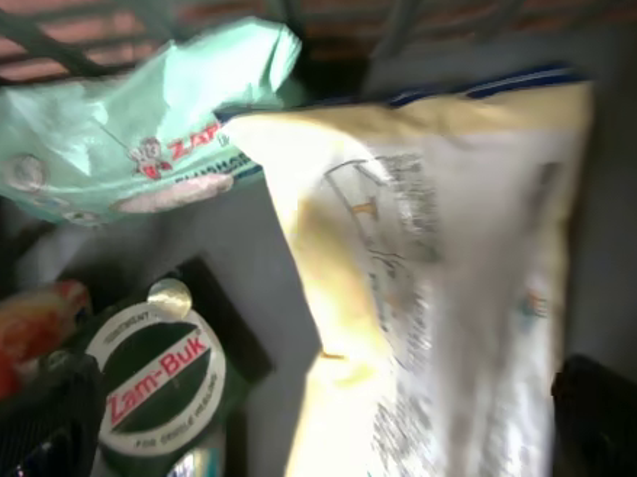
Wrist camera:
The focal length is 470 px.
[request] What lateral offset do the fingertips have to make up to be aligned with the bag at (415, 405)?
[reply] Right: 3.6 centimetres.
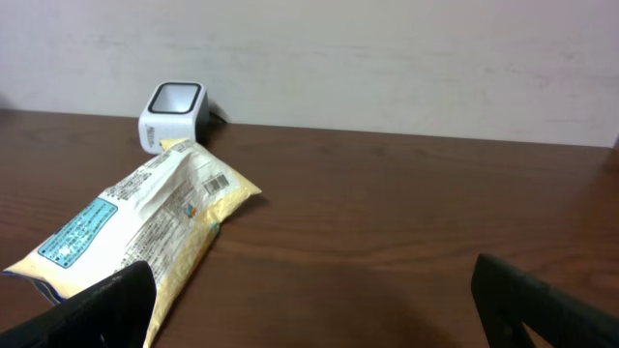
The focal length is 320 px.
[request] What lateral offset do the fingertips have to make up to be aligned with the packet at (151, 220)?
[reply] Left: 13.7 centimetres.
